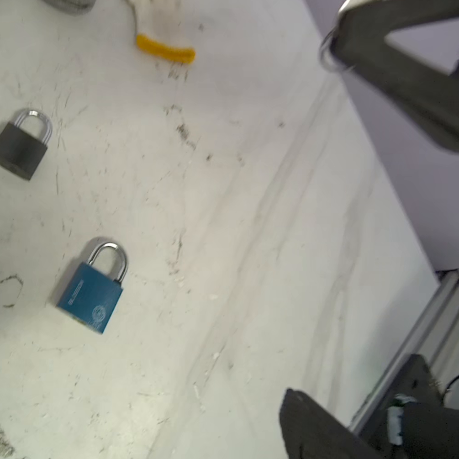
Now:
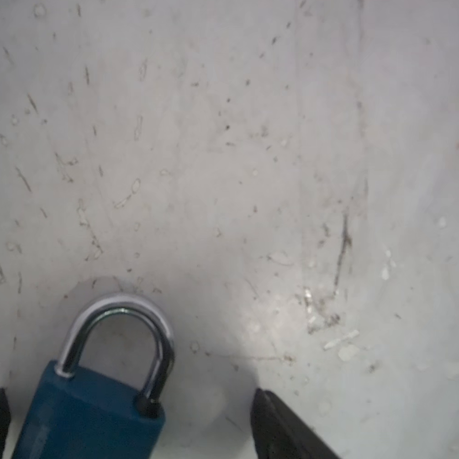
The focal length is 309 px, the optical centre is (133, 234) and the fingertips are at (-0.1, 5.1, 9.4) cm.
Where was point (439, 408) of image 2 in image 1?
[208, 311]
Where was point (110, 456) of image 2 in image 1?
[104, 296]
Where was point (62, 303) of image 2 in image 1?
[85, 244]
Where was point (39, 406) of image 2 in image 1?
[80, 272]
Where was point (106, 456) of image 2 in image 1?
[103, 296]
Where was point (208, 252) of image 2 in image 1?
[138, 238]
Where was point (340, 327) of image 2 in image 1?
[178, 274]
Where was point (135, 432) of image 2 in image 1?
[115, 286]
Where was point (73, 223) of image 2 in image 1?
[93, 215]
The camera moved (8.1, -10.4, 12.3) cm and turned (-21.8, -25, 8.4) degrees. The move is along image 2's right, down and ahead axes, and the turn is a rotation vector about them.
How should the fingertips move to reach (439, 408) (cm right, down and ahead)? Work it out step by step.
Same point in image 1: (208, 311)
Lens distortion: small
Corrected for the turn = (208, 311) rotated by (21.8, 25, -8.4) degrees = (382, 168)
Shift in y = 168 - 408 = -240 px
Pixels from centre = 168 - 234 = -66 px
Depth = (focal length * move down - pixels from centre * move ahead) / shift = (309 * (-10.4) - (-66) * 12.3) / (-240) = (-3213.6 - (-811.8)) / (-240) = -2401.8 / (-240) = 10.0 cm
Right of the camera: about 10.0 cm
Down from the camera: about 5.3 cm
From the fingertips = (right, down, depth) - fingertips = (10.0, 5.3, 10.0) - (-0.1, 5.1, 9.4) = (10.1, 0.2, 0.6) cm
Between the fingers? no
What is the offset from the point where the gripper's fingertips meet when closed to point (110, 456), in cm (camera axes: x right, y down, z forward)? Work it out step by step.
Same point in image 1: (104, 296)
Lens distortion: small
Corrected for the turn = (104, 296) rotated by (21.8, 25, -8.4) degrees = (245, 169)
Shift in y = 169 - 456 = -287 px
Pixels from centre = 169 - 234 = -65 px
Depth = (focal length * move down - pixels from centre * move ahead) / shift = (309 * (-10.4) - (-65) * 12.3) / (-287) = (-3213.6 - (-799.5)) / (-287) = -2414.1 / (-287) = 8.4 cm
Right of the camera: about -0.6 cm
Down from the camera: about 5.7 cm
From the fingertips = (right, down, depth) - fingertips = (-0.6, 5.7, 8.4) - (-0.1, 5.1, 9.4) = (-0.5, 0.6, -1.0) cm
Between the fingers? yes
